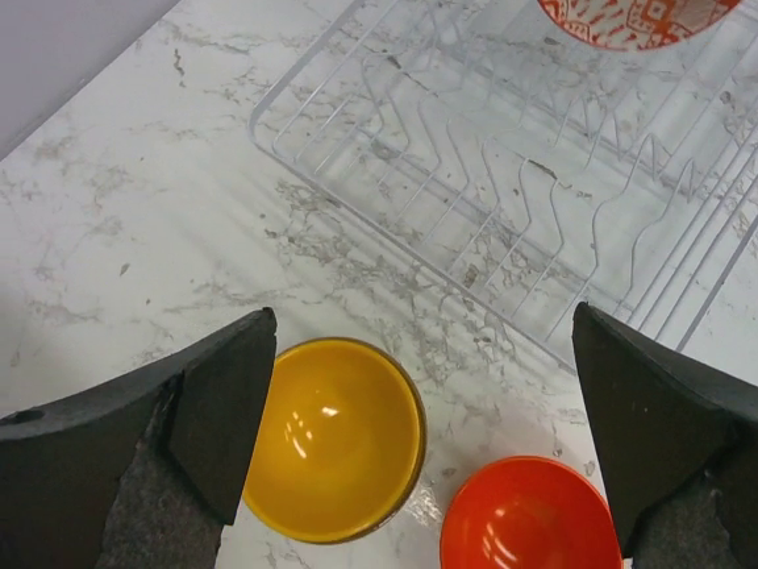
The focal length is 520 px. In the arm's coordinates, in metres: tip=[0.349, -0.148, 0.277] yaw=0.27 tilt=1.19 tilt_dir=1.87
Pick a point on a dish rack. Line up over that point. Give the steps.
Dish rack: pixel (554, 173)
Where the gripper would land: (455, 381)
Gap right in the picture ≈ 0.089 m
Gap up in the picture ≈ 0.171 m
Picture right, in the arm's axes = (cos(yaw), sin(yaw)) = (cos(0.27), sin(0.27)) = (0.964, 0.267)
Picture up, in the arm's axes = (-sin(yaw), cos(yaw)) = (-0.267, 0.964)
Move = gap right × picture right + gap up × picture up = 0.089 × (0.964, 0.267) + 0.171 × (-0.267, 0.964) = (0.040, 0.189) m
New position = tip + move = (0.349, -0.148) + (0.040, 0.189) = (0.389, 0.041) m
Length of the move = √(0.040² + 0.189²) = 0.193 m
Already lined up (within 0.02 m)? 0.193 ≥ 0.02, so no
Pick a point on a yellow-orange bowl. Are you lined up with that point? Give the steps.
Yellow-orange bowl: pixel (337, 457)
Where the gripper would land: (455, 381)
Gap right in the picture ≈ -0.073 m
Gap up in the picture ≈ -0.051 m
Picture right, in the arm's axes = (cos(yaw), sin(yaw)) = (cos(0.27), sin(0.27)) = (0.964, 0.267)
Picture up, in the arm's axes = (-sin(yaw), cos(yaw)) = (-0.267, 0.964)
Move = gap right × picture right + gap up × picture up = -0.073 × (0.964, 0.267) + (-0.051) × (-0.267, 0.964) = (-0.057, -0.069) m
New position = tip + move = (0.349, -0.148) + (-0.057, -0.069) = (0.292, -0.217) m
Length of the move = √((-0.057)² + (-0.069)²) = 0.089 m
Lined up (within 0.02 m)? 0.089 ≥ 0.02, so no
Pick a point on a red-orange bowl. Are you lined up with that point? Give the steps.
Red-orange bowl: pixel (528, 513)
Where the gripper would land: (455, 381)
Gap right in the picture ≈ 0.048 m
Gap up in the picture ≈ -0.090 m
Picture right, in the arm's axes = (cos(yaw), sin(yaw)) = (cos(0.27), sin(0.27)) = (0.964, 0.267)
Picture up, in the arm's axes = (-sin(yaw), cos(yaw)) = (-0.267, 0.964)
Move = gap right × picture right + gap up × picture up = 0.048 × (0.964, 0.267) + (-0.090) × (-0.267, 0.964) = (0.070, -0.074) m
New position = tip + move = (0.349, -0.148) + (0.070, -0.074) = (0.419, -0.222) m
Length of the move = √(0.070² + (-0.074)²) = 0.102 m
Lined up (within 0.02 m)? 0.102 ≥ 0.02, so no
